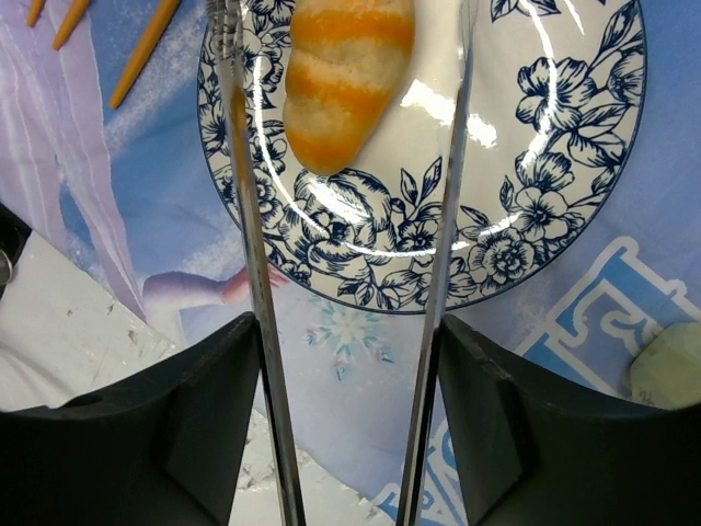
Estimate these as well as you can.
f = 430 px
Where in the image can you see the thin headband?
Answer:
Not visible.
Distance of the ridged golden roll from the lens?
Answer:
19.5 centimeters.
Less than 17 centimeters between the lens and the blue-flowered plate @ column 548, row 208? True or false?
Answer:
False.
